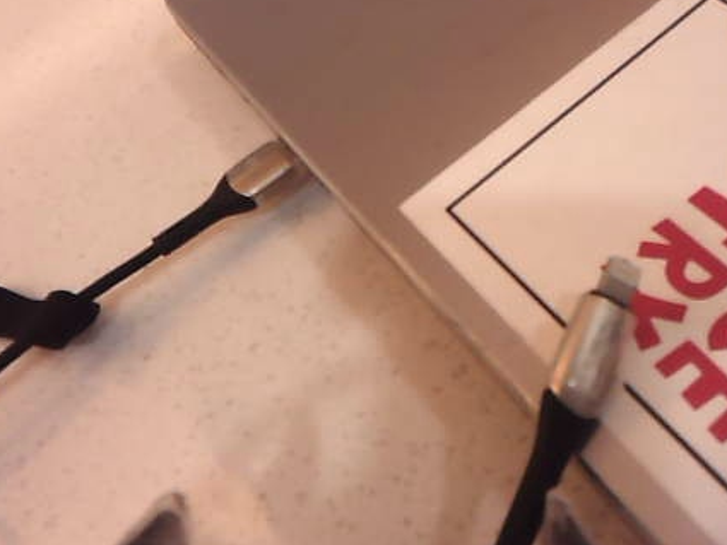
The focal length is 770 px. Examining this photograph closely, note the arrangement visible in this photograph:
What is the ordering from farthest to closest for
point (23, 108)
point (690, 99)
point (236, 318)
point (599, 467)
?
point (23, 108) > point (236, 318) > point (690, 99) > point (599, 467)

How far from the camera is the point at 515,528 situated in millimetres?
123

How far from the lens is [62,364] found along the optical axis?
0.686 feet

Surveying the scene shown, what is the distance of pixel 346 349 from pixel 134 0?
180 mm

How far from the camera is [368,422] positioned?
0.167 metres

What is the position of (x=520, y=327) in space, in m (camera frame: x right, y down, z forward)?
(0.029, 0.010, 0.141)

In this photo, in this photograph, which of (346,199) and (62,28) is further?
(62,28)

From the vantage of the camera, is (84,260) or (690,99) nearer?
(690,99)

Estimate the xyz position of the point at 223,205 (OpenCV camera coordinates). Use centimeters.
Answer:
(-3.5, -1.7, 19.8)

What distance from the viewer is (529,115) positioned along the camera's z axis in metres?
0.165

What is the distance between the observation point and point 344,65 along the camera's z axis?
0.643ft

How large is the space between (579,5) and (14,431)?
0.563ft

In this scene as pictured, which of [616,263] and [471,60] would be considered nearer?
[616,263]

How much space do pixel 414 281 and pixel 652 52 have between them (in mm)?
72

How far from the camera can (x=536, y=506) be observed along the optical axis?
123 millimetres

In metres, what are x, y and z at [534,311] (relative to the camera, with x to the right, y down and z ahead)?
(0.031, 0.007, 0.141)

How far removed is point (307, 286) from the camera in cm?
19.2

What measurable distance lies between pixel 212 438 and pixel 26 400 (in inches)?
2.27

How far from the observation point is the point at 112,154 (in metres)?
0.246

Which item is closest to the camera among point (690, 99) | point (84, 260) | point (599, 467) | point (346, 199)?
point (599, 467)

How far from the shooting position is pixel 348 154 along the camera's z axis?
18.0 cm

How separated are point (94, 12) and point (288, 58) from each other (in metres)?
0.125
